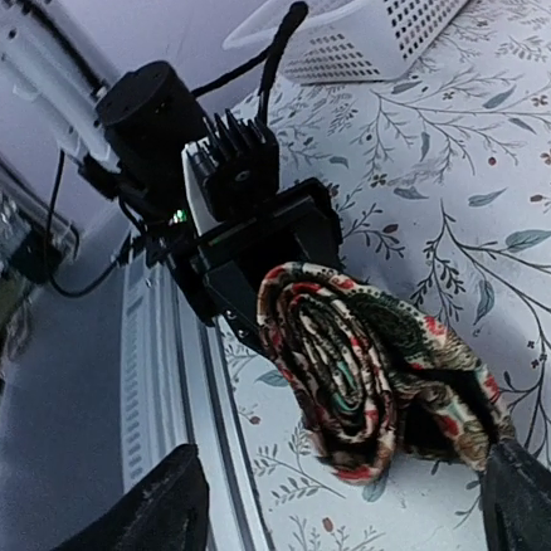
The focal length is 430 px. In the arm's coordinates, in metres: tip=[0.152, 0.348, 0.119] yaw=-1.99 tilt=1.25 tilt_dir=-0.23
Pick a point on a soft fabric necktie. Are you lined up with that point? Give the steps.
Soft fabric necktie: pixel (384, 380)
Going straight down, the gripper lands at: (468, 506)
Gap right in the picture ~ -0.013 m
Gap up in the picture ~ 0.049 m
Picture right, in the arm's axes = (cos(yaw), sin(yaw)) = (cos(-1.99), sin(-1.99)) = (-0.407, -0.913)
Picture up, in the arm's axes = (-sin(yaw), cos(yaw)) = (0.913, -0.407)
Move = gap right * picture right + gap up * picture up = -0.013 * (-0.407, -0.913) + 0.049 * (0.913, -0.407) = (0.050, -0.008) m
New position = tip + move = (0.152, 0.348) + (0.050, -0.008) = (0.202, 0.340) m
Length of the move = sqrt(0.050**2 + (-0.008)**2) = 0.051 m
Lined up (within 0.02 m)? 0.051 >= 0.02, so no
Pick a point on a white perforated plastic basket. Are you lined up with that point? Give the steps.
White perforated plastic basket: pixel (367, 38)
Going straight down, the gripper lands at: (468, 506)
Gap right in the picture ~ 0.011 m (measured in the arm's xy plane; from this camera angle, the point appears left of the landing spot)
Gap up in the picture ~ 0.351 m
Picture right, in the arm's axes = (cos(yaw), sin(yaw)) = (cos(-1.99), sin(-1.99)) = (-0.407, -0.913)
Picture up, in the arm's axes = (-sin(yaw), cos(yaw)) = (0.913, -0.407)
Move = gap right * picture right + gap up * picture up = 0.011 * (-0.407, -0.913) + 0.351 * (0.913, -0.407) = (0.316, -0.153) m
New position = tip + move = (0.152, 0.348) + (0.316, -0.153) = (0.468, 0.195) m
Length of the move = sqrt(0.316**2 + (-0.153)**2) = 0.351 m
Lined up (within 0.02 m)? 0.351 >= 0.02, so no
